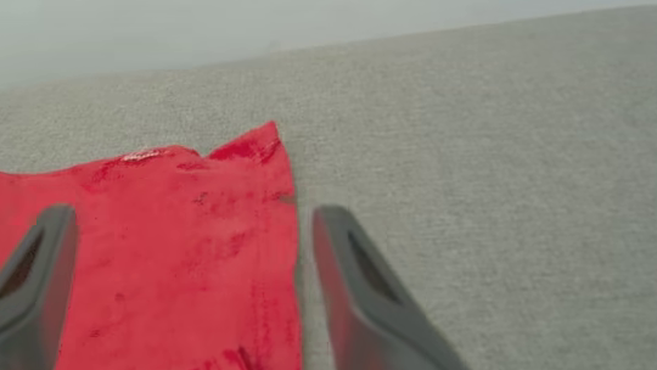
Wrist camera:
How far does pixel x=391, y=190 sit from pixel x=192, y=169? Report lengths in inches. 3.8 inches.
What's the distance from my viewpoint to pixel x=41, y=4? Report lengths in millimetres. 560 millimetres.
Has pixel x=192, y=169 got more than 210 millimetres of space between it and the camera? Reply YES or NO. YES.
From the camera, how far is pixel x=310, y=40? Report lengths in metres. 0.622 metres.
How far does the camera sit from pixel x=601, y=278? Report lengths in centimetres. 24.3 centimetres.
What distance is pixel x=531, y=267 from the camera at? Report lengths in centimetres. 24.7 centimetres.
